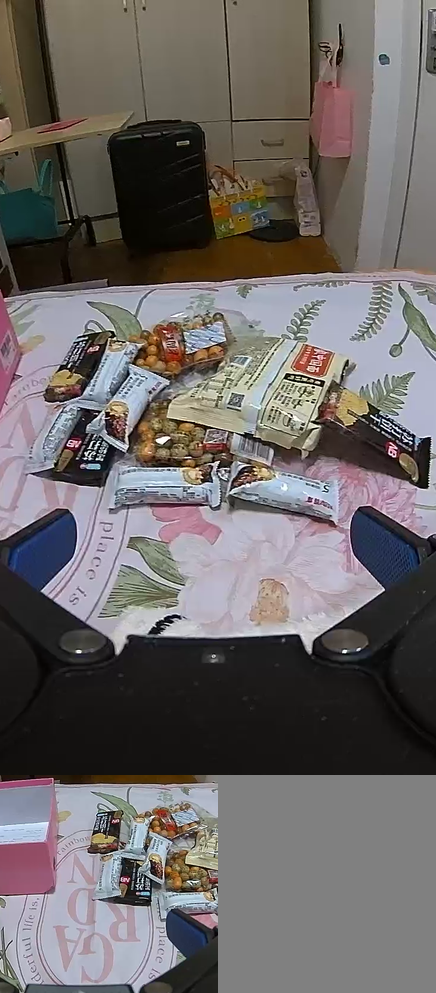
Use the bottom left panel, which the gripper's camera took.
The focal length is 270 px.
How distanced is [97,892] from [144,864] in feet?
0.29

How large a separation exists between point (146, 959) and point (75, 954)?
99mm

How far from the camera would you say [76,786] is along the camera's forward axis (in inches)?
27.90

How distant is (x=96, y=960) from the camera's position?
0.37 m

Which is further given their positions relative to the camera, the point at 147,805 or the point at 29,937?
the point at 147,805

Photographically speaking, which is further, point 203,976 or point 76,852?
point 76,852

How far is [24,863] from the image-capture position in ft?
1.28

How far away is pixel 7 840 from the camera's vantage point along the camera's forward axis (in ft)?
1.74

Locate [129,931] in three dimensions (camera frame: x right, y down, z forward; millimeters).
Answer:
(32, 71, 399)

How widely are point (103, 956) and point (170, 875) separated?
0.17m

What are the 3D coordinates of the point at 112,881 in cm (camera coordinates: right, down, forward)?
(0.6, -0.5, 42.9)

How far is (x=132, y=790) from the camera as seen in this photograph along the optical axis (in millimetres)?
669

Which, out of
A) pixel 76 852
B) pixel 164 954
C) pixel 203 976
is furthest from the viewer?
pixel 76 852

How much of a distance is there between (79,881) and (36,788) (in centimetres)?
21.4

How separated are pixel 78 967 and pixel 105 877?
150 millimetres

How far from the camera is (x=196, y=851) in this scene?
0.44 meters

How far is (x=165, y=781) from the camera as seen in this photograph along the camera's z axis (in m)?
1.60

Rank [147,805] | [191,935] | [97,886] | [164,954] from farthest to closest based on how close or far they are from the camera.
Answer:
[147,805]
[97,886]
[164,954]
[191,935]

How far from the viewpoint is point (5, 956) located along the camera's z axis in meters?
0.36

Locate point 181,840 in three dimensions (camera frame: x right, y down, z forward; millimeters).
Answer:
(148, -85, 530)

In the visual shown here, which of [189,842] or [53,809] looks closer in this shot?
[53,809]

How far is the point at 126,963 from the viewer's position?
366mm

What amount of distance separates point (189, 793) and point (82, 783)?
105.0 cm
